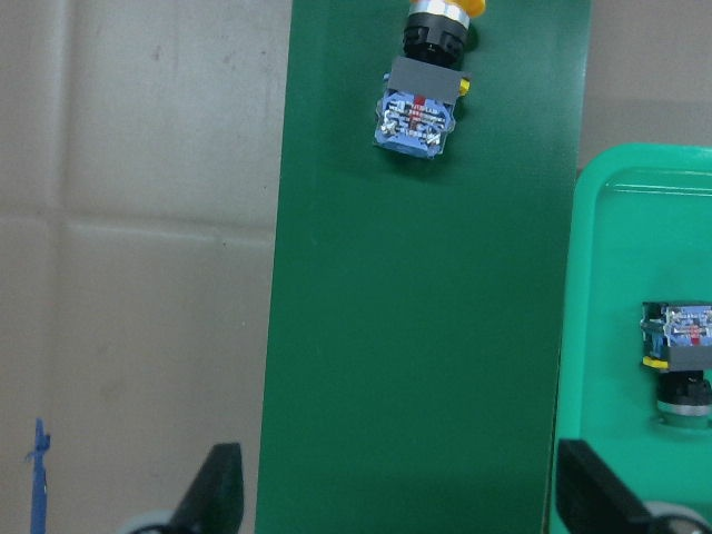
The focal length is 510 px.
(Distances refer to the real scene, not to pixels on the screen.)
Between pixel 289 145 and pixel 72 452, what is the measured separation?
10.04 inches

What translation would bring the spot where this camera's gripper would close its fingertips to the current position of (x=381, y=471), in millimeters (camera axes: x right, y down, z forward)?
(-1, 46, 103)

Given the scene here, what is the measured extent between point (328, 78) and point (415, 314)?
125 millimetres

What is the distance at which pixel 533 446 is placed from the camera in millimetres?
261

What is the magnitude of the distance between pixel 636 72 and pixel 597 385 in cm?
20.0

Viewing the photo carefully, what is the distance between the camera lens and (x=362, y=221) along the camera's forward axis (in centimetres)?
25.7

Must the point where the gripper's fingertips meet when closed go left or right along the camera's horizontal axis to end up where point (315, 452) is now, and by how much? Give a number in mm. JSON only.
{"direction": "left", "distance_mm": 35}

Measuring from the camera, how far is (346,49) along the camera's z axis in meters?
0.254

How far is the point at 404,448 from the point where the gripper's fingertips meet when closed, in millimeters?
109

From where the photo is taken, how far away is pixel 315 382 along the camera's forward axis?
26.1 cm

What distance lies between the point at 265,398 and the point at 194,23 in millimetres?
239

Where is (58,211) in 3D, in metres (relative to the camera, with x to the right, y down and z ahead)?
(-0.198, -0.034, 0.334)

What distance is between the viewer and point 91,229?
334mm

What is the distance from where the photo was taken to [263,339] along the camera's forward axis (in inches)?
13.11

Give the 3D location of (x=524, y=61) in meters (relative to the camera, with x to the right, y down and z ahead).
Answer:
(0.080, -0.099, 0.253)

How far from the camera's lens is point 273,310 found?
0.851 feet

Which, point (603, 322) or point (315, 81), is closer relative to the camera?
point (315, 81)

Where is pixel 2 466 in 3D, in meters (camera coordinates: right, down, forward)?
(-0.241, 0.136, 0.340)

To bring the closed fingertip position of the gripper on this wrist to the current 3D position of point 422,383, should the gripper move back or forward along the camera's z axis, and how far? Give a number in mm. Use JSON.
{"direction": "forward", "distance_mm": 101}

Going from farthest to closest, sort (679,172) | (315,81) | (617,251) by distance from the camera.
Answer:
(617,251), (679,172), (315,81)

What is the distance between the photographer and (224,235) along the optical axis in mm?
331

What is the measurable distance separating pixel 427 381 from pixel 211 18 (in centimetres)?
26.0

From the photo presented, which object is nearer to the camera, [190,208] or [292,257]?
[292,257]

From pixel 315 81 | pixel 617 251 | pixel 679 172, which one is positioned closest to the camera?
pixel 315 81

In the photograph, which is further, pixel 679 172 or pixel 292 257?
pixel 679 172

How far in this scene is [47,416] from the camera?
33.8cm

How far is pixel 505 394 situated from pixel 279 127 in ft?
0.686
